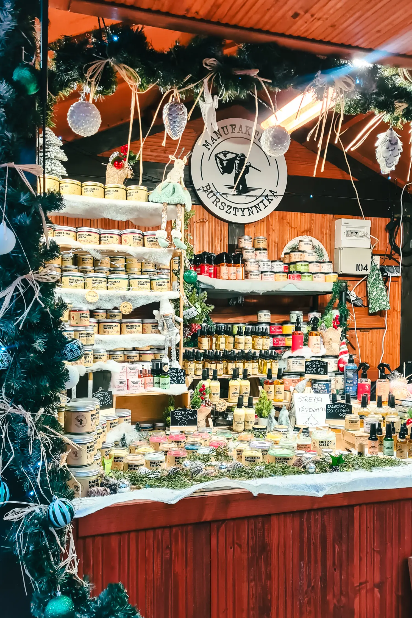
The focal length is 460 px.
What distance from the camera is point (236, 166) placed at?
4887 mm

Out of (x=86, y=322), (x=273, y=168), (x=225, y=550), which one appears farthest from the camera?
(x=273, y=168)

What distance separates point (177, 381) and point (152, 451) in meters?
1.06

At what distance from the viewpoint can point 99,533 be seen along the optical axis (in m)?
1.79

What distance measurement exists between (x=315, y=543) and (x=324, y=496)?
0.68 feet

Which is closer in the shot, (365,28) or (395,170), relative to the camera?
(365,28)

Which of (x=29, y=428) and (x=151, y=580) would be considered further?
(x=151, y=580)

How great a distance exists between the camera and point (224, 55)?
69.0 inches

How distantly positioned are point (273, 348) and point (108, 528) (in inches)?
119

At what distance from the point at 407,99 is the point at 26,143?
5.28 feet

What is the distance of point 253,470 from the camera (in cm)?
210

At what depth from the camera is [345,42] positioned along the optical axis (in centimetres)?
173

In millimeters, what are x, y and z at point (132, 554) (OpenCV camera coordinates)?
(-292, 974, 1818)

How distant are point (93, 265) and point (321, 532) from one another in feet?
7.57

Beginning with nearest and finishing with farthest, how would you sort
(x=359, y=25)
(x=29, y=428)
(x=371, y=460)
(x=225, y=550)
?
(x=29, y=428), (x=359, y=25), (x=225, y=550), (x=371, y=460)

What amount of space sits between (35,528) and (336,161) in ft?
16.9

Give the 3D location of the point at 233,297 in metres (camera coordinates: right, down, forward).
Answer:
(0.29, -0.12, 4.84)

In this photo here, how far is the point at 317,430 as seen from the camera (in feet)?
8.22

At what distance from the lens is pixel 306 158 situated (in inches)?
208

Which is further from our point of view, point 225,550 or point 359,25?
point 225,550

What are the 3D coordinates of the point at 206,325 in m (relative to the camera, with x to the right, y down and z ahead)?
(0.00, 0.15, 4.15)

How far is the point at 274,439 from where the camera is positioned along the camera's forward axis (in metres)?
2.42

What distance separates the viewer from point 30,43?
55.1 inches
